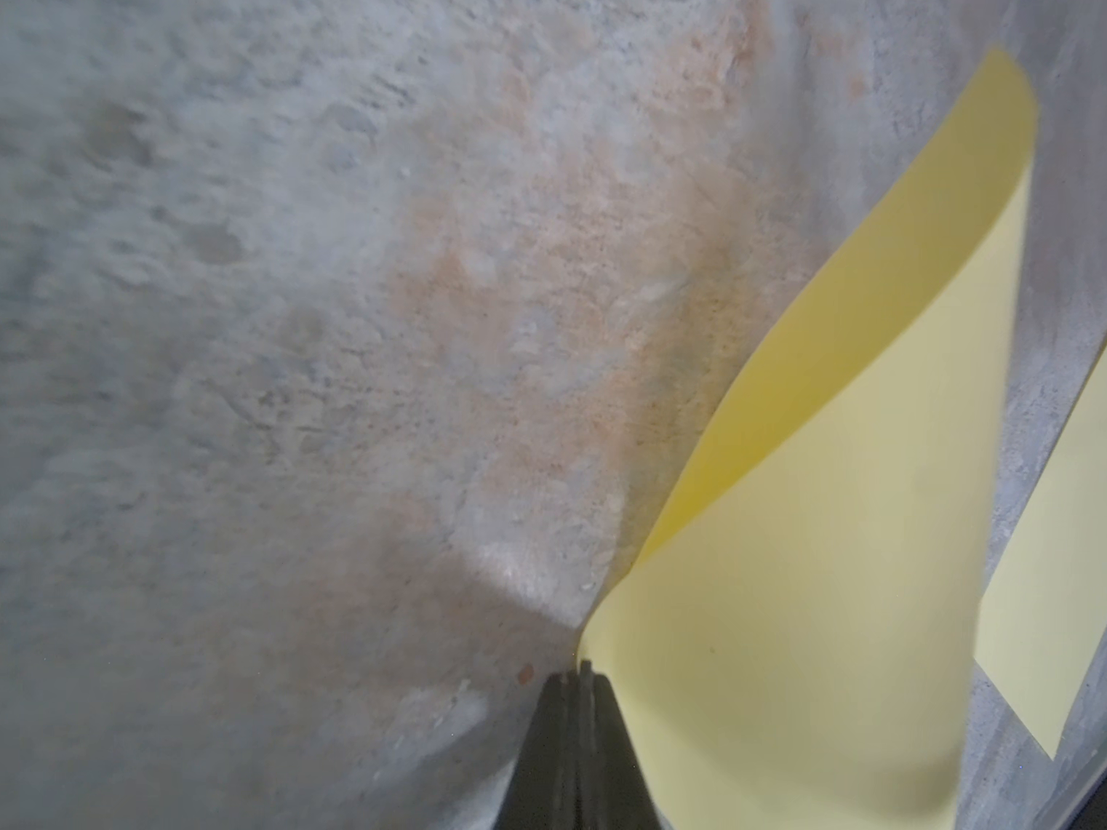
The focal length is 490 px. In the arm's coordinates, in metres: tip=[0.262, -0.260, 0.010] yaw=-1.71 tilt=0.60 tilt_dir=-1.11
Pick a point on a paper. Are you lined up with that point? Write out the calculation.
Paper: at (1078, 534)
Going straight down, the gripper lands at: (584, 686)
Error right in the picture ≈ 0.242 m
Error up in the picture ≈ -0.018 m (measured parallel to the ground, though from here the point appears above the landing spot)
Picture right, in the arm's axes = (cos(yaw), sin(yaw)) = (cos(-1.71), sin(-1.71)) = (-0.139, -0.990)
Picture up, in the arm's axes = (-sin(yaw), cos(yaw)) = (0.990, -0.139)
Move = error right × picture right + error up × picture up = 0.242 × (-0.139, -0.990) + (-0.018) × (0.990, -0.139) = (-0.051, -0.237) m
Target = tip + move = (0.262, -0.260) + (-0.051, -0.237) = (0.211, -0.497) m
Length of the move = √((-0.051)² + (-0.237)²) = 0.242 m
Lined up (within 0.02 m)? 0.242 ≥ 0.02, so no
